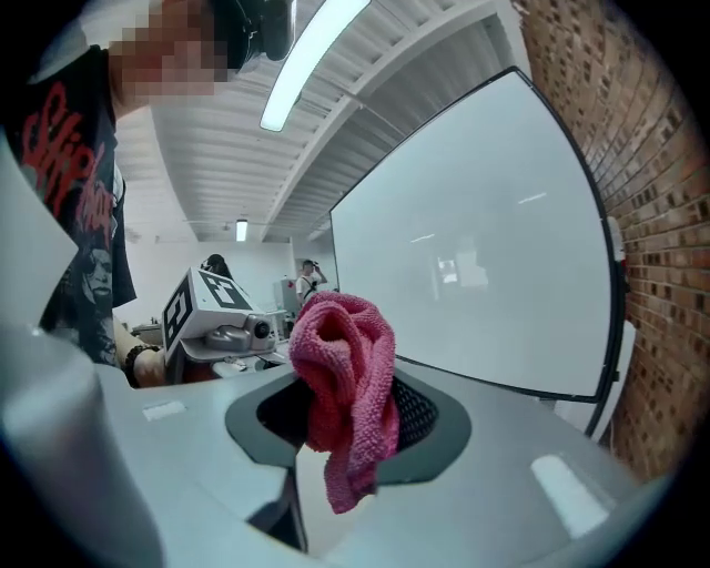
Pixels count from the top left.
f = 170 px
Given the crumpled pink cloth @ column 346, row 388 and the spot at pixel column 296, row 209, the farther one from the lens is the spot at pixel column 296, row 209.
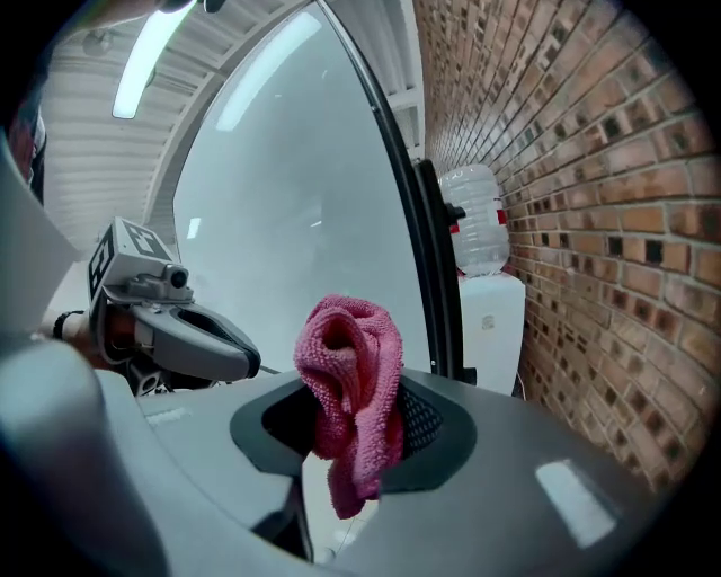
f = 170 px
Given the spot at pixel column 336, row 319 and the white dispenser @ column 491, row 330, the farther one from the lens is the white dispenser @ column 491, row 330.
